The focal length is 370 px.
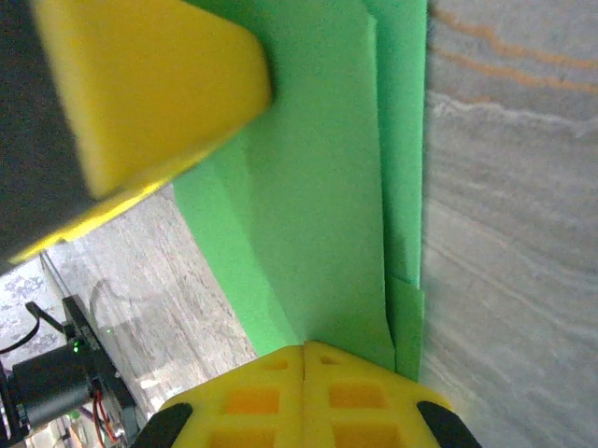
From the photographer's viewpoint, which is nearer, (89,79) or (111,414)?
(89,79)

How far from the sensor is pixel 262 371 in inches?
2.98

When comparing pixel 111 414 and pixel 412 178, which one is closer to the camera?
pixel 412 178

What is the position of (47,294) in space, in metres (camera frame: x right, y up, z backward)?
(-0.426, -0.118, -0.607)

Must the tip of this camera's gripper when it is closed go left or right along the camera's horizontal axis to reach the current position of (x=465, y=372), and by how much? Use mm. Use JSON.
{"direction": "right", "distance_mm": 28}

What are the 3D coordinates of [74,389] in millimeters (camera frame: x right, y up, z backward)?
(-211, -154, -337)

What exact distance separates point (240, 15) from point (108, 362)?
350 mm

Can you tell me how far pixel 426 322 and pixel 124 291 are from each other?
212 millimetres

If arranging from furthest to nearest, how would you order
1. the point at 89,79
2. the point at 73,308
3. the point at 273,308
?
1. the point at 73,308
2. the point at 273,308
3. the point at 89,79

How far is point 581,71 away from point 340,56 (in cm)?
3.6

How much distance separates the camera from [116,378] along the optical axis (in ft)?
1.04

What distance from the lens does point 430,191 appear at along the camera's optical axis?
0.06 metres

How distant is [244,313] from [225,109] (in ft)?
0.23

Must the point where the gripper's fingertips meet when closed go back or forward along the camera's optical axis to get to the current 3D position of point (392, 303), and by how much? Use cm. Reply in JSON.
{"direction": "back", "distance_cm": 2.2}

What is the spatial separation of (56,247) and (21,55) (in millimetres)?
446

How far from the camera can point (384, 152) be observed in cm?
6.5

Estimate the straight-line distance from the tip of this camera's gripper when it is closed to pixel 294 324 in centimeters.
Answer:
1.0

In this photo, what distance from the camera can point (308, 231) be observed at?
8.3cm

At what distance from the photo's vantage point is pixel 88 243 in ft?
0.91

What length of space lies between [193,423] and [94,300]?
30.6cm

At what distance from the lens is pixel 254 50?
7.1 centimetres

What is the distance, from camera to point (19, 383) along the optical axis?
0.32 m

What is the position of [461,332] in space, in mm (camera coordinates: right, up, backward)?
(28, -19, -62)

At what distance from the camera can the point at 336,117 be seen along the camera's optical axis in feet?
0.22

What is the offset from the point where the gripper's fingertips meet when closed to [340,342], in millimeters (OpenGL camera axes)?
(8, 8, 8)

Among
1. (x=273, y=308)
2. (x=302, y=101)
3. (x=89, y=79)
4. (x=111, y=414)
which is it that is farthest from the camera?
(x=111, y=414)

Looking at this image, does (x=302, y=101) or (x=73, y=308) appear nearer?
(x=302, y=101)
